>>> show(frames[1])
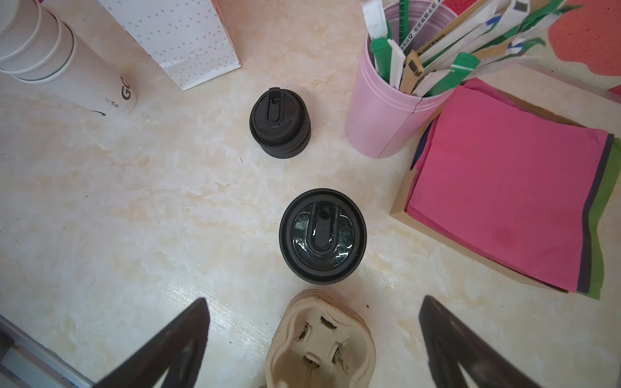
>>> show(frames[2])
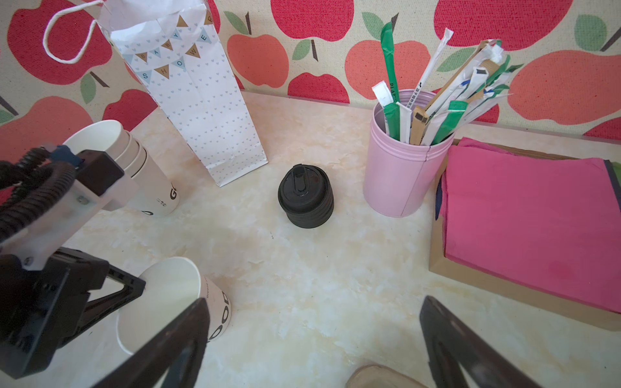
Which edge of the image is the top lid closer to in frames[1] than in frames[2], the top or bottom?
top
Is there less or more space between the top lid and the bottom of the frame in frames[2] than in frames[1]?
less
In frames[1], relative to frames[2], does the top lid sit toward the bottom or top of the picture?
top
